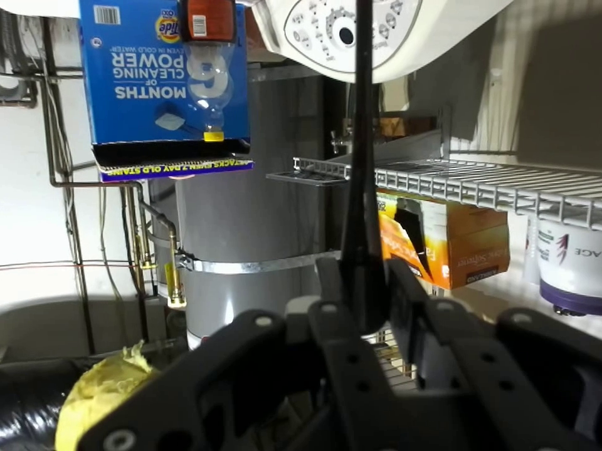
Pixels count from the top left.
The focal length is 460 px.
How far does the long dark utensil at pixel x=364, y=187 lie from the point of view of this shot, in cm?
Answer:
~15.9 cm
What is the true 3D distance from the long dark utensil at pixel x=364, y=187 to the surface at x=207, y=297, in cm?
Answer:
~132.8 cm
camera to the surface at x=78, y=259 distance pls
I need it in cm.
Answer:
~227.0 cm
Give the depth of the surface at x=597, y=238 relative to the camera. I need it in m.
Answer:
~0.410 m
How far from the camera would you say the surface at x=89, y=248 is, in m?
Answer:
~2.289 m
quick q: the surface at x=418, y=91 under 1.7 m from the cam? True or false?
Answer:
true
